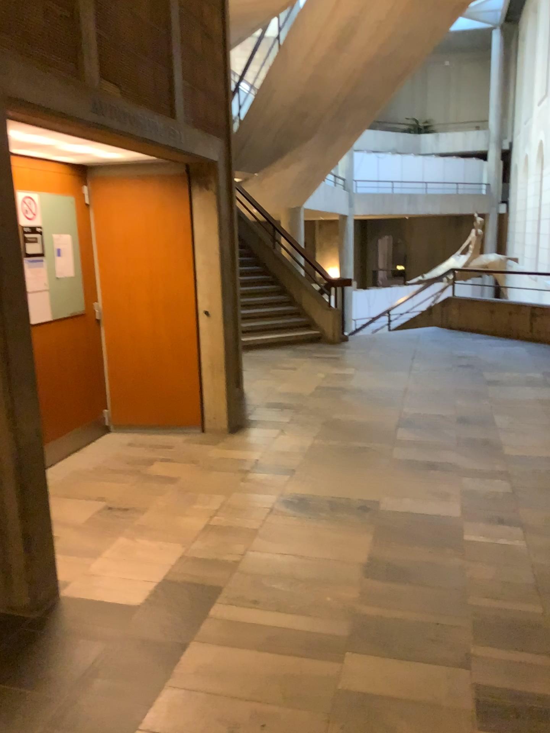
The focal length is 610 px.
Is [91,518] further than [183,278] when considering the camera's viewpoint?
No

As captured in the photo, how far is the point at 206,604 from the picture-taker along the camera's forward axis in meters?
2.59

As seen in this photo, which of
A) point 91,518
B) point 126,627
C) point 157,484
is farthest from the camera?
point 157,484

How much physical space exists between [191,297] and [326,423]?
1.47 meters

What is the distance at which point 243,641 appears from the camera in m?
2.34

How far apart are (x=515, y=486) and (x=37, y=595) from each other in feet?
8.85

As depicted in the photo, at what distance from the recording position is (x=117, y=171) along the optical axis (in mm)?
4504

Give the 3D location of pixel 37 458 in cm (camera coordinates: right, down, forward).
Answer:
(-98, 41, 252)

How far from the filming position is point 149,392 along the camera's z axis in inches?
193

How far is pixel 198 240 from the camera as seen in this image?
4.59 metres

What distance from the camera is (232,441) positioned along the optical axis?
4.63 m

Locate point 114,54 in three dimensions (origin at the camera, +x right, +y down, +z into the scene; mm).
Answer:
(-969, -1852, 3705)

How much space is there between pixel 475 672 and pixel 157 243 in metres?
3.56

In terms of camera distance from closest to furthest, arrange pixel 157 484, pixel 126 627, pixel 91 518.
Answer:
pixel 126 627, pixel 91 518, pixel 157 484

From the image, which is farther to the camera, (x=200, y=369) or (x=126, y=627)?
(x=200, y=369)

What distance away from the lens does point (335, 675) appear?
215 centimetres

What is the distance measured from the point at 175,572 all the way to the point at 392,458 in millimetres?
1879

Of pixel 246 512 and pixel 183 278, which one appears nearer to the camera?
pixel 246 512

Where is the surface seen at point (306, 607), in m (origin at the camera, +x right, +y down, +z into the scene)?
(0.14, 1.04, 2.55)

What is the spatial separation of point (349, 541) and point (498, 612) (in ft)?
2.68

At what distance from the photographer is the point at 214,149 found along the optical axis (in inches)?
175

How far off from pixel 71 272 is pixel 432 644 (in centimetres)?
348

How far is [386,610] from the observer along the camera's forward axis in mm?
2516
